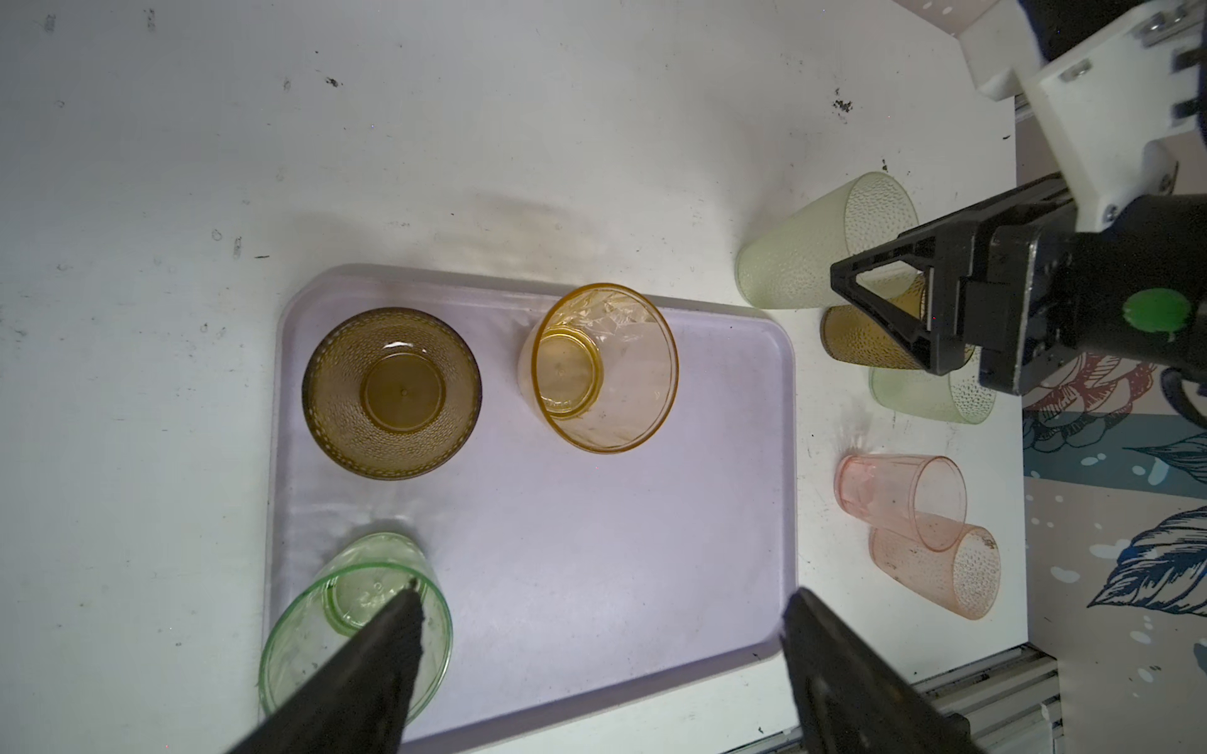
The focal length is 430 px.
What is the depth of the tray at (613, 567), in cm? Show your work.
True span ≈ 39.0 cm
Edges: (269, 502), (794, 532)
Span in the image = √((794 − 269)² + (532 − 502)²) = 526 px
Distance from the camera = focal length × true span / span in the image = 430 × 39.0 / 526 = 31.9 cm
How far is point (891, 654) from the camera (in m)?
0.43
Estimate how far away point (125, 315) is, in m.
0.22
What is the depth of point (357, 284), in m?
0.25
